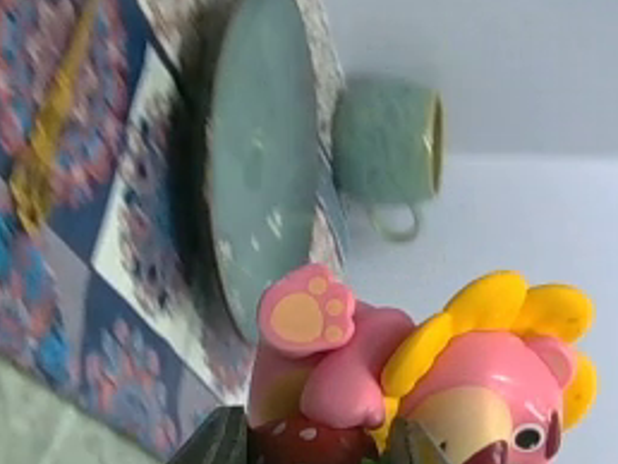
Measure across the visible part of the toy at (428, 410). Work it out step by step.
True span ≈ 6.0 cm
Endpoints: (247, 406), (583, 415)
Span in the image = √((583 − 247)² + (415 − 406)²) = 336 px
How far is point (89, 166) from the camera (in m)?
0.383
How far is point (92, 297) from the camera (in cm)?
39.1
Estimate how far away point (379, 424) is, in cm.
14.4
